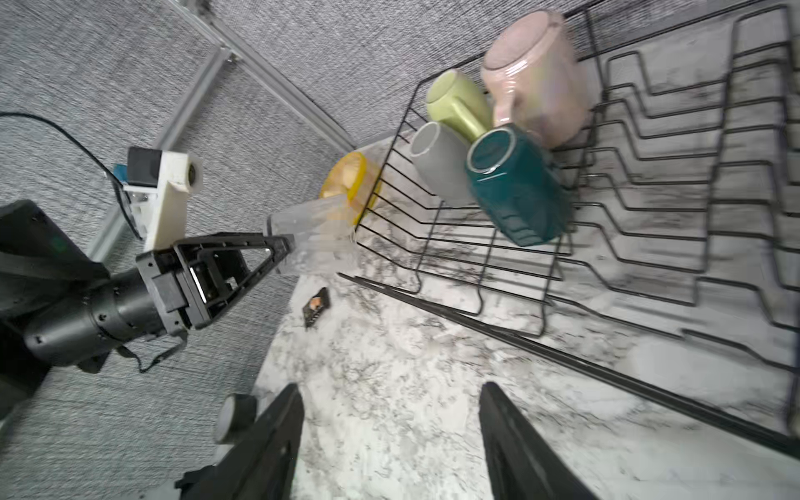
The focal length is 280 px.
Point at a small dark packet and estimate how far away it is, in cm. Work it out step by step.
Position in the image: (316, 305)
Edge pixels: (304, 320), (329, 293)
Apparent span = sqrt((329 - 304)^2 + (320 - 293)^2) = 37 px
Real span ≈ 8.2 cm
Distance = focal length * real span / apparent span = 280 * 8.2 / 37 = 62.1 cm
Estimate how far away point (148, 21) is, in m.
0.593
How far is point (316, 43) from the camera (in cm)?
60.5
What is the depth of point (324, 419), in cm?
48.5
